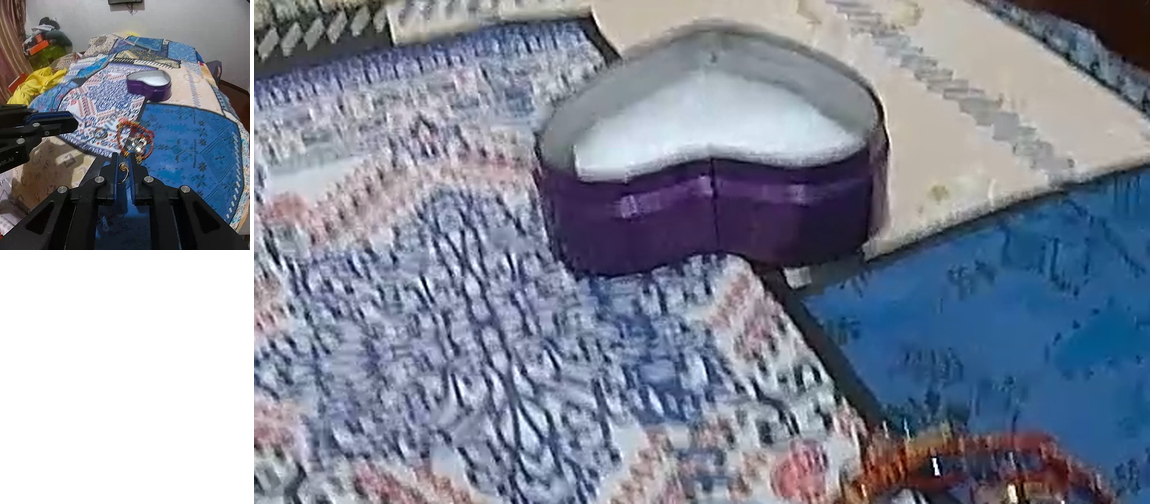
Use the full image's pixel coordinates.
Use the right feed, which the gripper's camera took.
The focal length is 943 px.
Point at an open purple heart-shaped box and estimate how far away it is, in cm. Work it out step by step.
Position in the image: (715, 170)
Edge pixels: (534, 158), (888, 138)
Size in the image = sqrt((888 - 534)**2 + (158 - 138)**2) = 355 px
Actual size ~ 9.9 cm
Depth = focal length * actual size / size in the image = 943 * 9.9 / 355 = 26.3 cm
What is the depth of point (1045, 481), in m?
0.214
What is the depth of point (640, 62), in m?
0.294
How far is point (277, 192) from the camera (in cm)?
27.7
